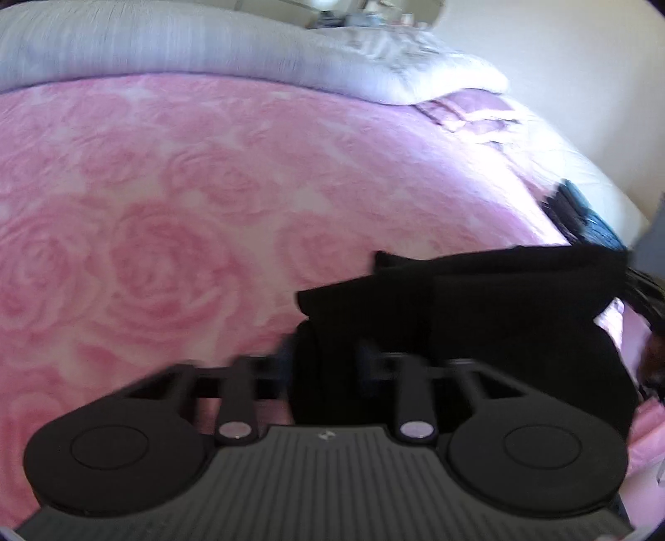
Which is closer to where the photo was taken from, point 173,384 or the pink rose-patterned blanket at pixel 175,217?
point 173,384

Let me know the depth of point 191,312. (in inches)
approximately 6.7 in

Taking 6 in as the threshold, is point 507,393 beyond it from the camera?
no

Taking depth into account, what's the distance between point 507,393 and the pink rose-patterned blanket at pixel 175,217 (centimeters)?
approximately 23.7 cm

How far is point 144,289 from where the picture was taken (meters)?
approximately 0.167 m

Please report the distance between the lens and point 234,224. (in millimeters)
approximately 241 mm

